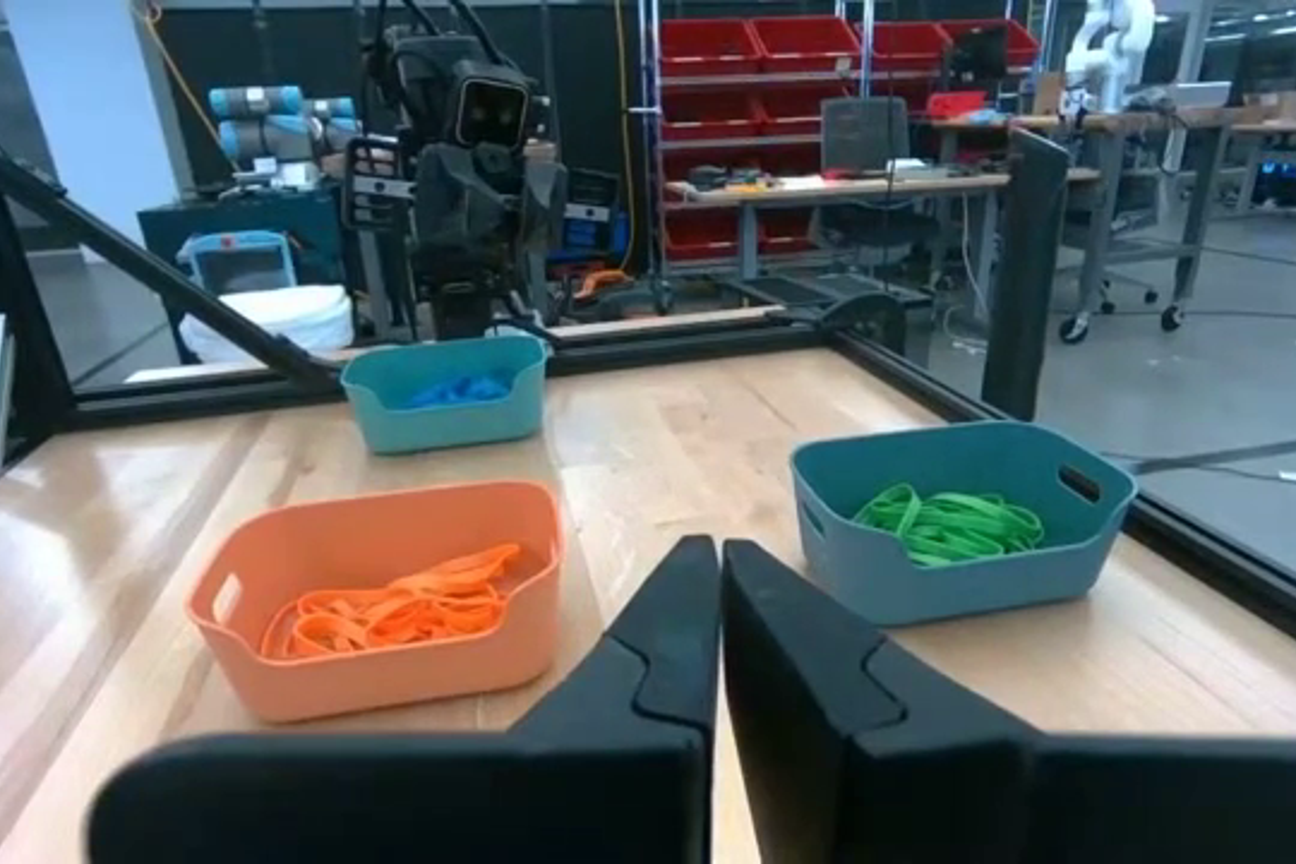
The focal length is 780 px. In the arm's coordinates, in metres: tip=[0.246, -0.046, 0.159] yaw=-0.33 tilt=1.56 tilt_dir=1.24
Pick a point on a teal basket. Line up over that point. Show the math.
Teal basket: at (1004, 457)
Where the gripper would land: below the picture
Gap right in the picture ≈ 0.182 m
Gap up in the picture ≈ 0.315 m
Picture right, in the arm's axes = (cos(yaw), sin(yaw)) = (cos(-0.33), sin(-0.33)) = (0.946, -0.324)
Picture up, in the arm's axes = (-sin(yaw), cos(yaw)) = (0.324, 0.946)
Move = gap right · picture right + gap up · picture up = 0.182 · (0.946, -0.324) + 0.315 · (0.324, 0.946) = (0.274, 0.239) m
Goal = tip + move = (0.246, -0.046) + (0.274, 0.239) = (0.520, 0.193) m
Distance to move = √(0.274² + 0.239²) = 0.364 m
Lined up already (within 0.02 m)? 0.364 ≥ 0.02, so no
